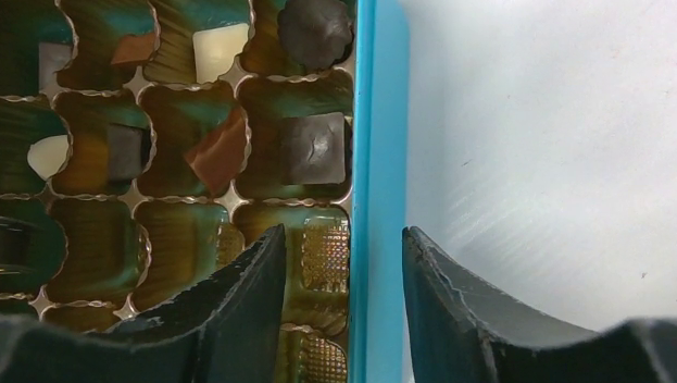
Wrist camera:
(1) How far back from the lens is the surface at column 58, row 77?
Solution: Around 190 mm.
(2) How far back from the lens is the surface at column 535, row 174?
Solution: Around 174 mm.
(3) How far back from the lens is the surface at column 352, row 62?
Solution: Around 145 mm.
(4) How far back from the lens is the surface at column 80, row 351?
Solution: Around 41 mm.
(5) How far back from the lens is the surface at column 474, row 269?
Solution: Around 181 mm.
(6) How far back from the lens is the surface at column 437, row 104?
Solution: Around 187 mm.
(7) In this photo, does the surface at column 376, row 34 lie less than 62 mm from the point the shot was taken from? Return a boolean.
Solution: False
